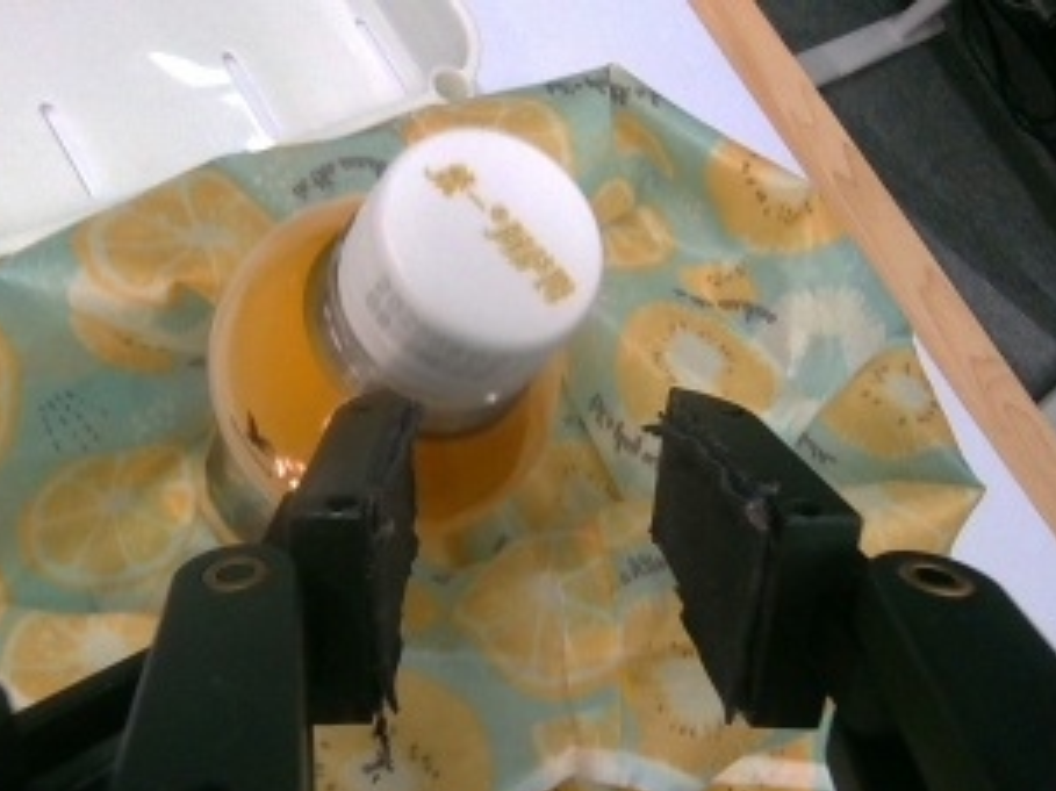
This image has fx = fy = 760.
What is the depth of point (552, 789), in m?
0.170
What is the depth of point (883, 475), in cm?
20.1
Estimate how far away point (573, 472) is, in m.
0.245
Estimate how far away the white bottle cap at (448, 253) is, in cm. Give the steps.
Actual span ≈ 2.6 cm
Edge pixels: (374, 189), (556, 347)
Span in the image = √((556 - 374)² + (347 - 189)²) = 241 px
Depth = focal length × actual span / span in the image = 760 × 2.6 / 241 = 8.2 cm
